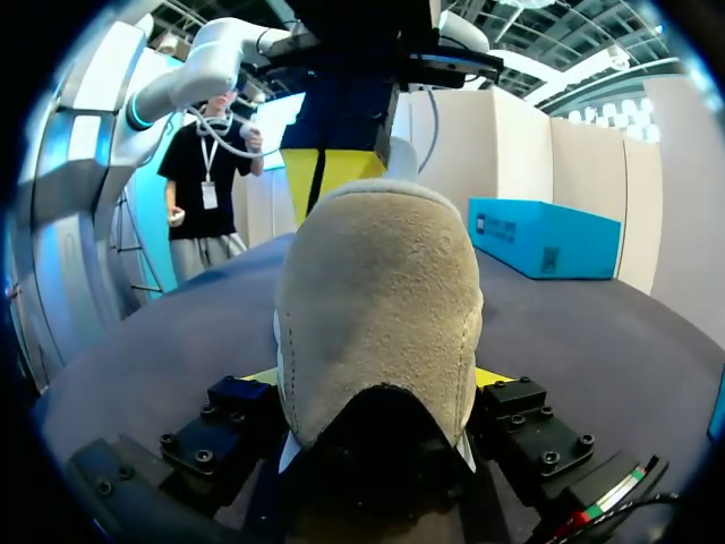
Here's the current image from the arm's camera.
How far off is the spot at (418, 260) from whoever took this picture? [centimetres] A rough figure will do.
7 cm
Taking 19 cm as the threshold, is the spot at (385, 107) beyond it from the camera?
No
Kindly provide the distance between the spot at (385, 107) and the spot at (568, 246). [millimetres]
447 mm
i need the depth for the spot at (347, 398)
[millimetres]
63 mm
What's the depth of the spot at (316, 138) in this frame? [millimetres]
82 mm
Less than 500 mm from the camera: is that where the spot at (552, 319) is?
Yes
